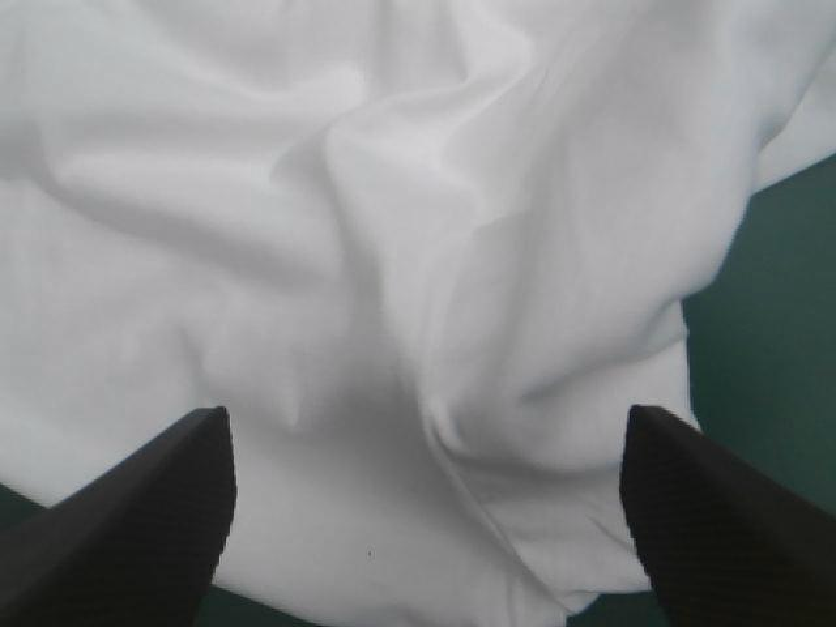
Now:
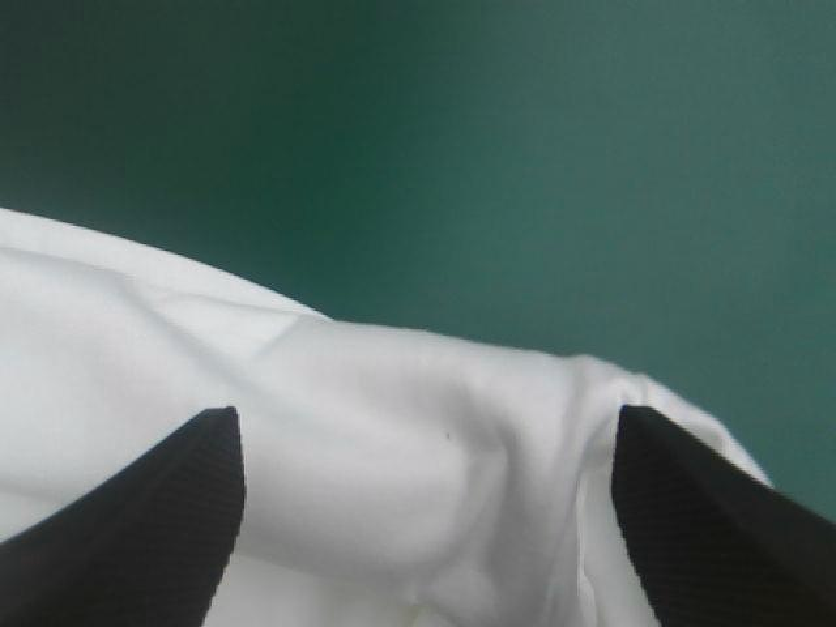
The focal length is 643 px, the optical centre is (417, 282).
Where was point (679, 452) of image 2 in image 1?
on the gripper
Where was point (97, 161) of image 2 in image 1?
out of view
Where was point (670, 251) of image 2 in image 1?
out of view
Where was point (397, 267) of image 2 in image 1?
out of view
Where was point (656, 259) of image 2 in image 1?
out of view
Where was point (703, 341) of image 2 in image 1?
out of view
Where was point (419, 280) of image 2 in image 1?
out of view
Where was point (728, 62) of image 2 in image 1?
out of view
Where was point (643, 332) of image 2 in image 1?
out of view
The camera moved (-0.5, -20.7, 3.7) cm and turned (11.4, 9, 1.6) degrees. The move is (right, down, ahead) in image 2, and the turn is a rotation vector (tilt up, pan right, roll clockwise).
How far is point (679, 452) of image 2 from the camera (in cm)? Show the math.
Match in image 1: it moves with the camera, so can't triangulate
Depth ≈ 9.8 cm
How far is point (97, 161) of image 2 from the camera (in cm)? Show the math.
Match in image 1: out of view, so can't triangulate
Depth ≈ 21.9 cm
